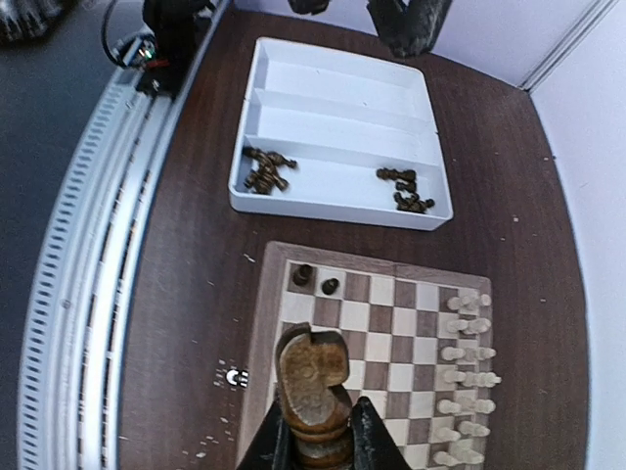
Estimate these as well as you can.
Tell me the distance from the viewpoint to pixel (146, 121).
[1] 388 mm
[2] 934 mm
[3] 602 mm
[1]
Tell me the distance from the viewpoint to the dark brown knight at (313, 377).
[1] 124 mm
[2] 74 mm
[2]
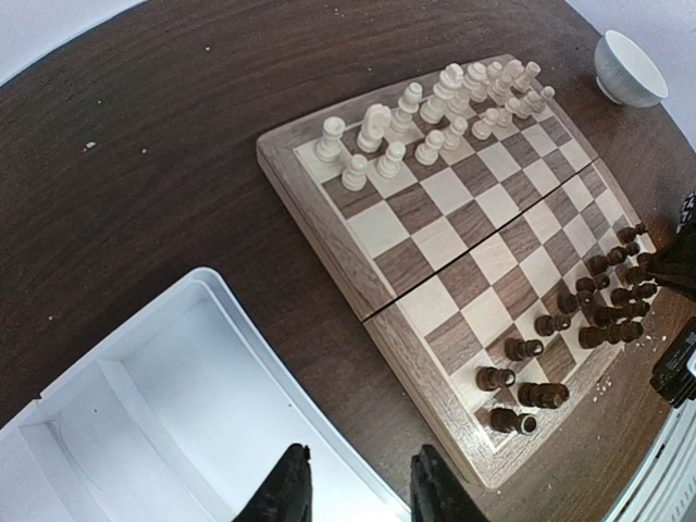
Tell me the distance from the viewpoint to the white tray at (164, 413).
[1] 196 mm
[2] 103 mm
[1]
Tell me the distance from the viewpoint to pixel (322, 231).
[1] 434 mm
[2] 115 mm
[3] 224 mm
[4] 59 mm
[3]
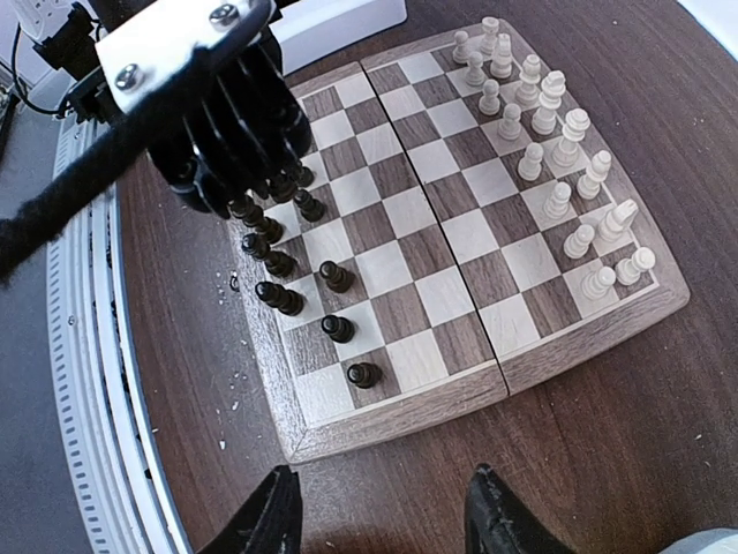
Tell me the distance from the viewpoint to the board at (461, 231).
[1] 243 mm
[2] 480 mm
[1]
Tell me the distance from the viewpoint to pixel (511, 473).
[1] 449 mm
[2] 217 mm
[2]
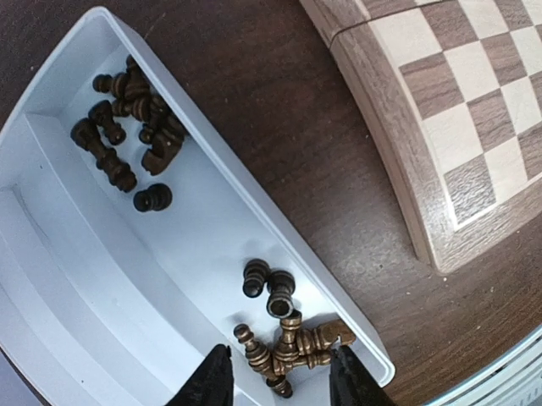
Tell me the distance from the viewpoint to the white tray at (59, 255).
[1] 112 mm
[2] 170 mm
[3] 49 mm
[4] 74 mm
[2]
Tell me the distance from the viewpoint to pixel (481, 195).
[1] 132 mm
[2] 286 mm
[1]
